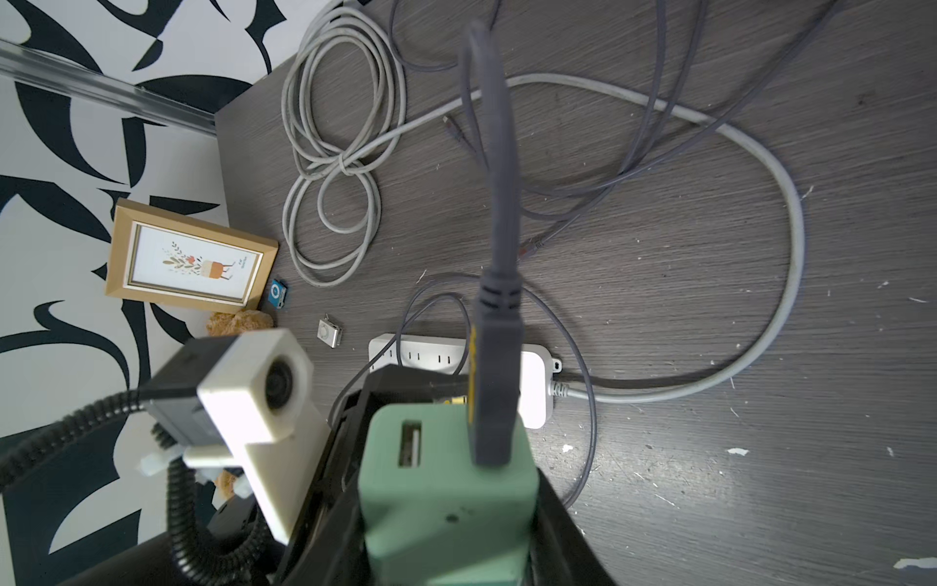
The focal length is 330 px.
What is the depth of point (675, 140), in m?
0.269
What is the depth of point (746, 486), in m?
0.266
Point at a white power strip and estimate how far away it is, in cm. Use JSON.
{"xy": [427, 352], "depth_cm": 38.1}
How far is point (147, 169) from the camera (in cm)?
57.6
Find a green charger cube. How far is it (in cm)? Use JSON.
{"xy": [447, 513], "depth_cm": 7.0}
